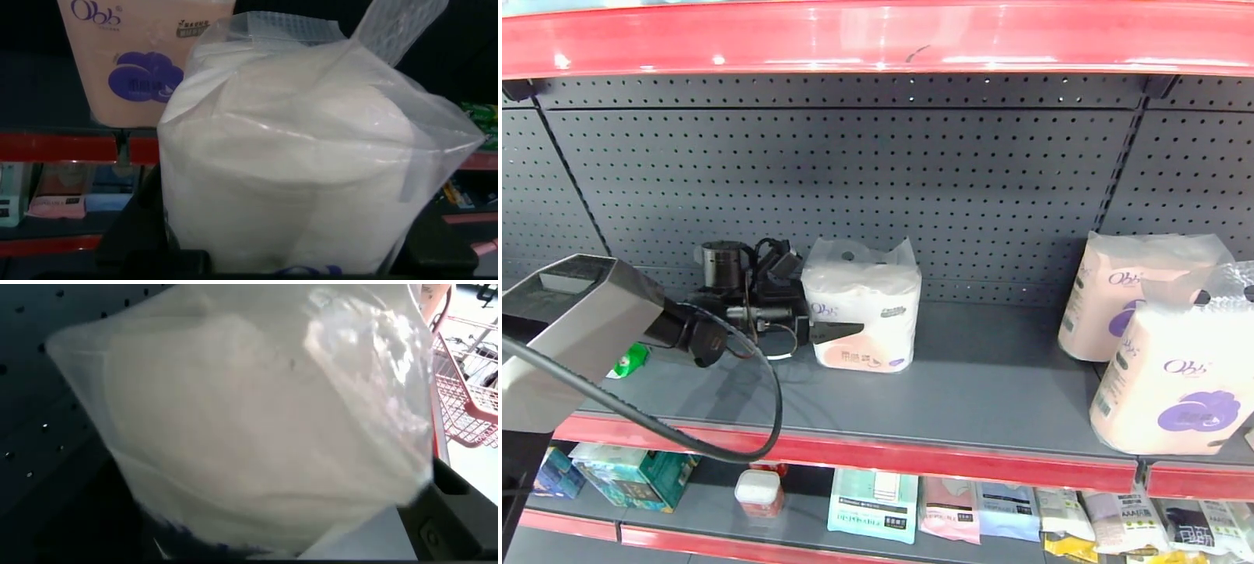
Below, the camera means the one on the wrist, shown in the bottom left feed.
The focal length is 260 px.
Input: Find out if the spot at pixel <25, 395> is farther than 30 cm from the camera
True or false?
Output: false
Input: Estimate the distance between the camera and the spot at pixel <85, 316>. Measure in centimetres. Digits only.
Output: 17.1
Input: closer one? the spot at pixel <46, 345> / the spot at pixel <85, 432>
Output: spot at pixel <46, 345>
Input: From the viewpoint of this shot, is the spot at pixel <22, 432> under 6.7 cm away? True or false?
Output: false
